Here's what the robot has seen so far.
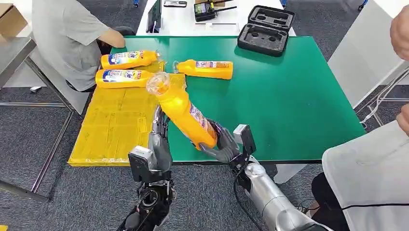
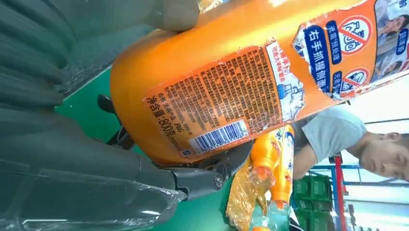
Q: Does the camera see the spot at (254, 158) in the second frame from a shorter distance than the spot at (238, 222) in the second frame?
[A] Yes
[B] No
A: [B] No
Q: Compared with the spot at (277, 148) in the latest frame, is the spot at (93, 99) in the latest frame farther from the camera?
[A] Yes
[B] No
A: [B] No
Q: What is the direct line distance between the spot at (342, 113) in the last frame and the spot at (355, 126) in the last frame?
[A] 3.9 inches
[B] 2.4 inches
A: [B] 2.4 inches
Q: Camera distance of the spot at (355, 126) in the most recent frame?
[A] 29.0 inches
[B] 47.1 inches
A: [A] 29.0 inches
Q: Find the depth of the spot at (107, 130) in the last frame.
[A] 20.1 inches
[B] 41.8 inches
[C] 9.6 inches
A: [C] 9.6 inches
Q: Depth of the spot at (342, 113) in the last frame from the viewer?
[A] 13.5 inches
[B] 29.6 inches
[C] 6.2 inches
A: [B] 29.6 inches
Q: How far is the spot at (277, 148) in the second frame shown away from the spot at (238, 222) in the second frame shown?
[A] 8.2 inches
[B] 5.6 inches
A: [A] 8.2 inches
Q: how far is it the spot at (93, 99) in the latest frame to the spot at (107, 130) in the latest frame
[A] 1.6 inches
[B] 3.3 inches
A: [A] 1.6 inches
